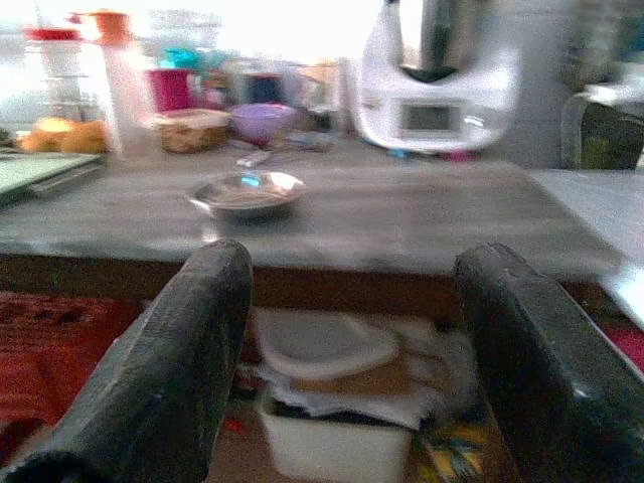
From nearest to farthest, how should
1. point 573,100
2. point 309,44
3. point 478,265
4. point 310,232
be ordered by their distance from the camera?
point 478,265 → point 310,232 → point 573,100 → point 309,44

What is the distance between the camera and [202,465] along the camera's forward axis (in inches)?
2.71

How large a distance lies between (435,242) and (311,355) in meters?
0.531

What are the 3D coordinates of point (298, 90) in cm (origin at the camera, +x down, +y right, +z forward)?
(-32.6, -5.1, 92.6)

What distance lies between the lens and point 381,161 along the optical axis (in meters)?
0.688

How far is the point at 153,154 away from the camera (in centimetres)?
74.1

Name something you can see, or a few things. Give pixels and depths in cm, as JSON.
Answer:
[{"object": "white kitchen machine", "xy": [431, 85], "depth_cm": 72.5}, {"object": "purple bowl", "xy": [258, 120], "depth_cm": 81.7}, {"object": "orange cap", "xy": [109, 27], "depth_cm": 63.2}, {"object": "lidded food box", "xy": [190, 128], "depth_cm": 77.5}, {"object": "metal bowl", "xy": [246, 191], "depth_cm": 53.2}]

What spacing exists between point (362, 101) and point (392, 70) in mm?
79

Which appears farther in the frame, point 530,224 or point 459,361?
point 459,361

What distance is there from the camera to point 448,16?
0.693 meters

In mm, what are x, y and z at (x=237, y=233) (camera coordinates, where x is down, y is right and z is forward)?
(-1, -86, 427)

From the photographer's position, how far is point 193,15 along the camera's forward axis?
94.2cm

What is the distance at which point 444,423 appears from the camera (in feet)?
2.796

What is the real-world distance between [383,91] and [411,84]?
4.9 centimetres

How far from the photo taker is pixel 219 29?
946 mm

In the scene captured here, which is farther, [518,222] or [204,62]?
[204,62]

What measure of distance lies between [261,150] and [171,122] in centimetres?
17.4

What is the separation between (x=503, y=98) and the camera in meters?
0.698
